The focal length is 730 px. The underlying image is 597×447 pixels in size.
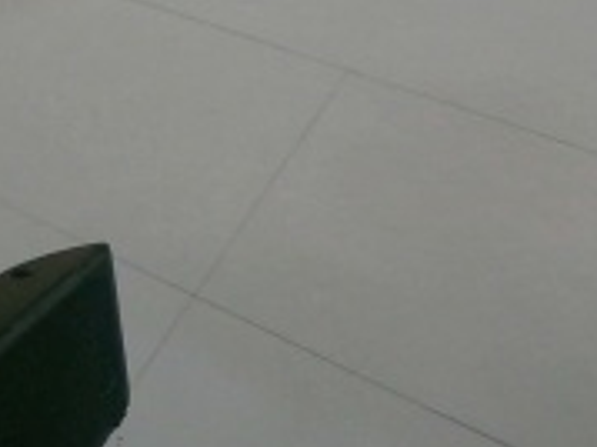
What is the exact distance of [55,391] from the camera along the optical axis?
80mm

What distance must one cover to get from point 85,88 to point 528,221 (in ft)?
0.535

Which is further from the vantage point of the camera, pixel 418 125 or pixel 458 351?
pixel 418 125

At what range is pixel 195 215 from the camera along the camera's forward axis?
0.233 meters

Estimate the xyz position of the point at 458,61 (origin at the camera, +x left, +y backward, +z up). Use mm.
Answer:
(-54, -240, 55)

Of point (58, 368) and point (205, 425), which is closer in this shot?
point (58, 368)

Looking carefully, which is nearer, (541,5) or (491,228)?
(491,228)

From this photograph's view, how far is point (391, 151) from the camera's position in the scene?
228 mm

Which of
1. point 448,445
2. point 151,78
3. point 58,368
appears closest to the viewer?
point 58,368

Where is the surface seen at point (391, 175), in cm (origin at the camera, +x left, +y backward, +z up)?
(-2.9, -22.4, 1.5)

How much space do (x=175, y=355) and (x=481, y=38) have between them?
143 millimetres

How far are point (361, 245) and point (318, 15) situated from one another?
0.316 feet

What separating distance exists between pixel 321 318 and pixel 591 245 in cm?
8.0

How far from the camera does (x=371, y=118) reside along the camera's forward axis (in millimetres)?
236

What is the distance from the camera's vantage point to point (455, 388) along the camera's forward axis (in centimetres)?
18.7

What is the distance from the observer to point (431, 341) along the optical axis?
7.67 inches

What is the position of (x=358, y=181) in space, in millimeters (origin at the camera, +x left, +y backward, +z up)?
(-19, -225, 13)

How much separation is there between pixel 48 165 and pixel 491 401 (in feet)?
0.541

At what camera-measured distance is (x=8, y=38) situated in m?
0.293

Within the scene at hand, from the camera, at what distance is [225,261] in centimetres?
22.3

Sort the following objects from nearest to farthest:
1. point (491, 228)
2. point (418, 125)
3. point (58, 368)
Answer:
1. point (58, 368)
2. point (491, 228)
3. point (418, 125)

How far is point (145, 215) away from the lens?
0.779ft

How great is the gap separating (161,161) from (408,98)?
0.274ft
